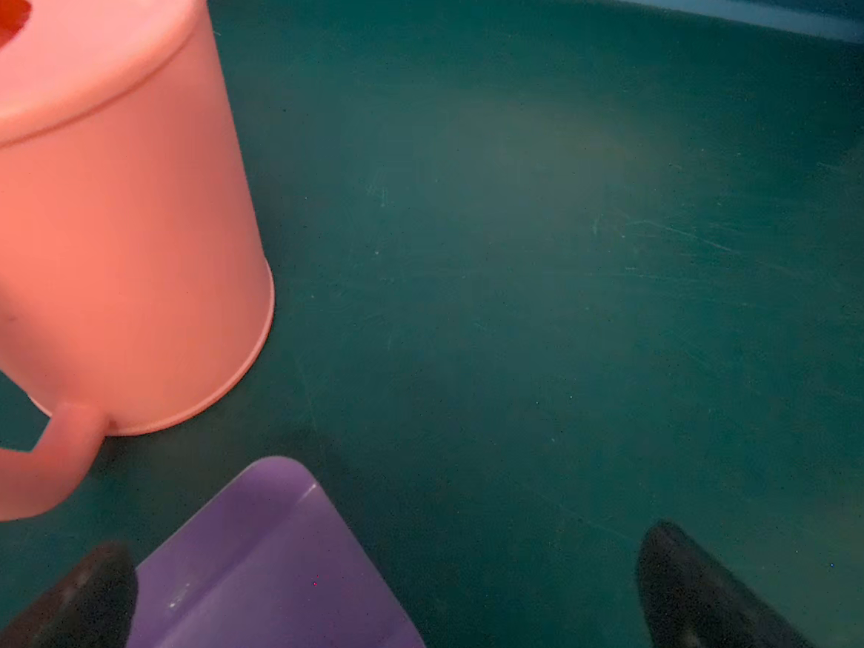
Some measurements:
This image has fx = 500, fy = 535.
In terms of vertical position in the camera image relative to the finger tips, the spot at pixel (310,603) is further down.
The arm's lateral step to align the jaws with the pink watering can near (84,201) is 2.3 inches to the left.
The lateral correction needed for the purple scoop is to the left.
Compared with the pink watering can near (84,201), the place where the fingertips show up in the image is lower.
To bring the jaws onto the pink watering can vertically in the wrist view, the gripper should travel 2.1 inches up.
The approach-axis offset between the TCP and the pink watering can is 1.3 inches.
